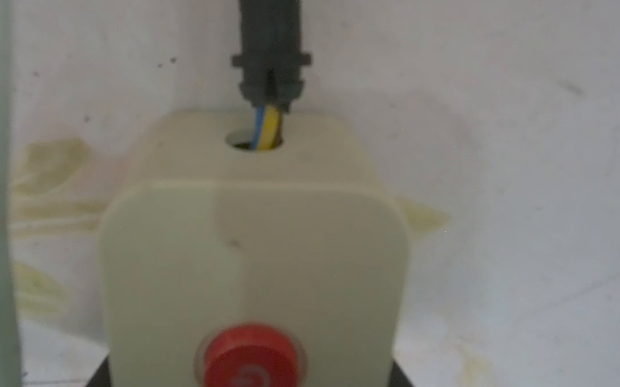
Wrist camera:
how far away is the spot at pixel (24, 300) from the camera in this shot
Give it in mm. 90 mm
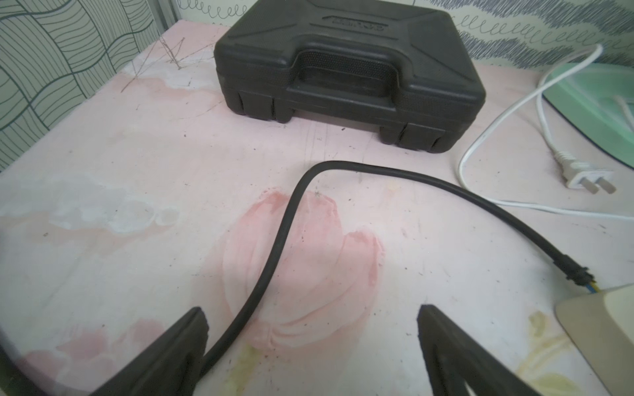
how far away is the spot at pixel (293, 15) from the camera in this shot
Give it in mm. 228 mm
